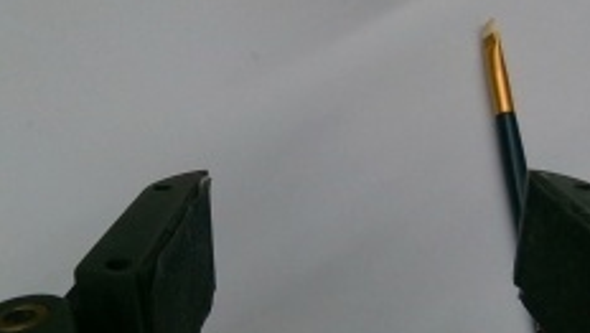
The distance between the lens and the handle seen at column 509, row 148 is 7.9 inches.
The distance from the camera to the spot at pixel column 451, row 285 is 7.4 inches.
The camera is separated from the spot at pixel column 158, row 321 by 3.0 inches.
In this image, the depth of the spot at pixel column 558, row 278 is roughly 3.5 inches.
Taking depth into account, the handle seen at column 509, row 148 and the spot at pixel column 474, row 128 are 0.6 inches apart.
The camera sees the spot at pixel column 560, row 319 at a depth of 3.5 inches.
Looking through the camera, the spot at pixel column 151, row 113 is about 8.4 inches away.
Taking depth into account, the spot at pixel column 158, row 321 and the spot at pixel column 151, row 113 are 5.9 inches apart.
